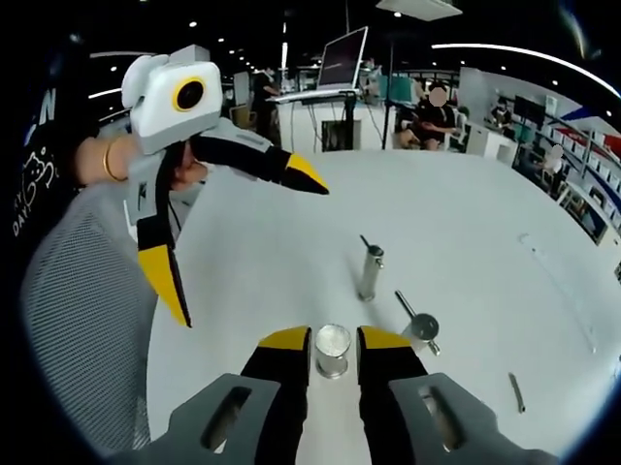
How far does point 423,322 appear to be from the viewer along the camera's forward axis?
0.346 ft

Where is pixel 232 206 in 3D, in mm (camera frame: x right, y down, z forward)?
(-158, -52, 331)

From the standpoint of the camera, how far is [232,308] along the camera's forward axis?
18.4 cm

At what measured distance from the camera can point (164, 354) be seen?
134mm

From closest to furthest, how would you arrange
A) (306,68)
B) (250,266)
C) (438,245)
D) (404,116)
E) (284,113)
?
(250,266)
(438,245)
(284,113)
(404,116)
(306,68)

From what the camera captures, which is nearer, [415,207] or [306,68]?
[415,207]

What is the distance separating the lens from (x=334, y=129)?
2171mm

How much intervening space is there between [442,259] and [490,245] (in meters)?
0.110

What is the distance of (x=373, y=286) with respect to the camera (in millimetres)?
177

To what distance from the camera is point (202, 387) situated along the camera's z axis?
0.388 ft

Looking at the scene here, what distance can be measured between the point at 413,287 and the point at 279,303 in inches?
5.51

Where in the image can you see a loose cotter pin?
[516,392]

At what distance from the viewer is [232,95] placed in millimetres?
3390

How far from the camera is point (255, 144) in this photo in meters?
0.166

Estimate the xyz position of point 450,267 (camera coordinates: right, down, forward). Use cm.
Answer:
(15.7, 3.8, 21.8)

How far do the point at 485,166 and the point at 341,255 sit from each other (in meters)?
0.724

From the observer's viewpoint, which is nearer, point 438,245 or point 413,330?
point 413,330

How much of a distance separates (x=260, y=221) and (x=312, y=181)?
0.142 meters
